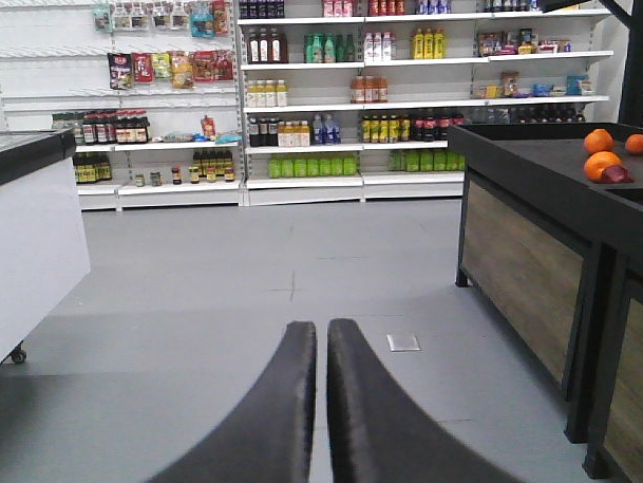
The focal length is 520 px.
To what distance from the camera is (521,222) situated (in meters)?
1.721

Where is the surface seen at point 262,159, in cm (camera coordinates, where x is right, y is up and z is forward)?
(-47.2, 65.5, 412.2)

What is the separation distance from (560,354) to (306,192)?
2661mm

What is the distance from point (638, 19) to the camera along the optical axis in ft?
6.239

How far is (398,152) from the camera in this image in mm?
4139

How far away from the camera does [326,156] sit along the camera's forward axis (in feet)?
13.375

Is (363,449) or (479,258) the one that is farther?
(479,258)

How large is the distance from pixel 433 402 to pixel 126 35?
353.0cm

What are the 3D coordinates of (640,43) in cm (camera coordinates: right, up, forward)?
(117.8, 73.2, 193.5)

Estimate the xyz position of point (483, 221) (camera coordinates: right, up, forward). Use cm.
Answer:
(64.2, 8.0, 209.1)

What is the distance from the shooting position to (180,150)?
13.519 ft

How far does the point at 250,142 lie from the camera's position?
3.965 metres

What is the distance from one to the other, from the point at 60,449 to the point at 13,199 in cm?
72.3

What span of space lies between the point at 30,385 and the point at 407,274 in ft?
5.551

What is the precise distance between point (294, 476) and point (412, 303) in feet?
7.604

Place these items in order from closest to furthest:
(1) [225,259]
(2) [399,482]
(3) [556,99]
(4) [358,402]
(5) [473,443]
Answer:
(2) [399,482]
(4) [358,402]
(5) [473,443]
(1) [225,259]
(3) [556,99]

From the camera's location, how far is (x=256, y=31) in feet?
12.418

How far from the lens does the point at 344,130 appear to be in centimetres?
418.3

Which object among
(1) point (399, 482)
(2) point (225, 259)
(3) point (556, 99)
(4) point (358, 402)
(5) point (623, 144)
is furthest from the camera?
(3) point (556, 99)

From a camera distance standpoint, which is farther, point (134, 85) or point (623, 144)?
point (134, 85)

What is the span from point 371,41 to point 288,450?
158.38 inches

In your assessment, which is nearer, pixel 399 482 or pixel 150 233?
pixel 399 482

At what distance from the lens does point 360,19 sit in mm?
3744
